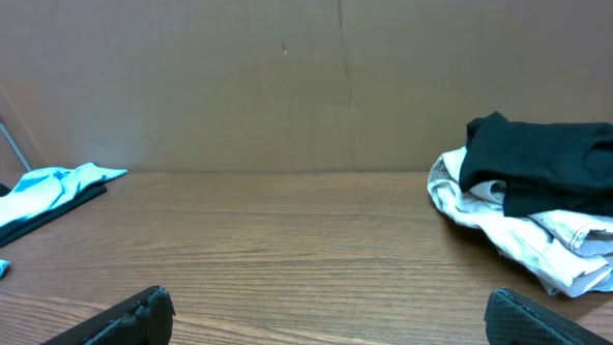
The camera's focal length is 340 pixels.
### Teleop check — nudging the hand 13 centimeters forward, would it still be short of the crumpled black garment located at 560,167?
yes

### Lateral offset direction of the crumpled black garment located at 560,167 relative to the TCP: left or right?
I'm going with right.

